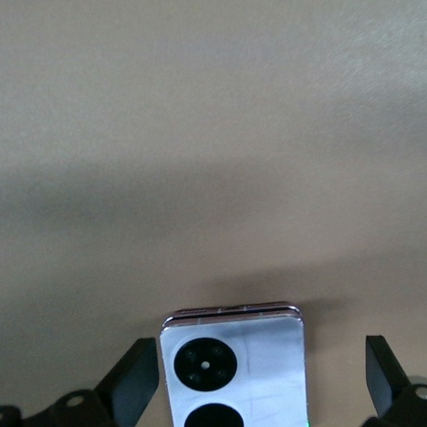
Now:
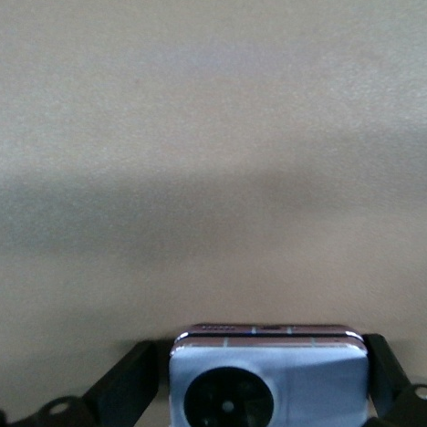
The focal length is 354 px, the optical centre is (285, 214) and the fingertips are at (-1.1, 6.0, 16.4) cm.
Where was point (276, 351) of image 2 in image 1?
[235, 324]
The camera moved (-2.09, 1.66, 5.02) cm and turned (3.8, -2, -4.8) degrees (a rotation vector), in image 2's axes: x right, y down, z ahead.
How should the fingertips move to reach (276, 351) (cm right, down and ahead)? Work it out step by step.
Same point in image 1: (235, 324)
Lens distortion: small
With the camera's turn undone = (235, 324) rotated by (-3.8, 2, 4.8) degrees = (236, 346)
Shift in x = 236 - 276 = -40 px
Pixels from centre = 236 - 285 = -49 px
Depth = (focal length * move right - pixels from centre * move ahead) / shift = (354 * (-2.09) - (-49) * 5.02) / (-40) = (-739.86 - (-245.98)) / (-40) = -493.88 / (-40) = 12.3 cm
Right of the camera = (x - centre x) * depth / focal length = (276 - 285) * 12.3 / 354 = -0.3 cm
Down from the camera = (y - centre y) * depth / focal length = (351 - 214) * 12.3 / 354 = 4.8 cm
From the fingertips = (right, down, depth) - fingertips = (-0.3, 4.8, 12.3) - (-1.1, 6.0, 16.4) = (0.8, -1.2, -4.1) cm
Between the fingers? maybe
